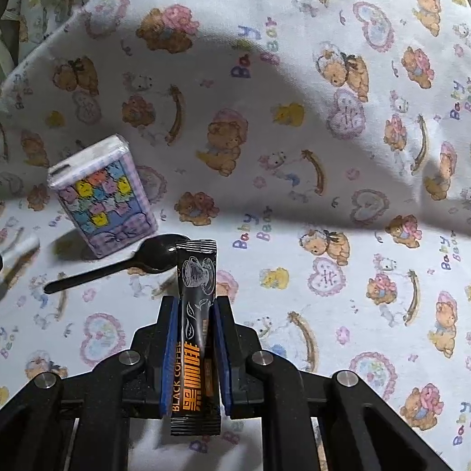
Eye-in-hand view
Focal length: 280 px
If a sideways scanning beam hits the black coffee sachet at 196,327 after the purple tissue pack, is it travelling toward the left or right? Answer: right
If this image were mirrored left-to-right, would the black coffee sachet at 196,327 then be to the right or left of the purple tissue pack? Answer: left
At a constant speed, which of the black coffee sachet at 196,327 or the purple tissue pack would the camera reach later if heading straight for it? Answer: the purple tissue pack
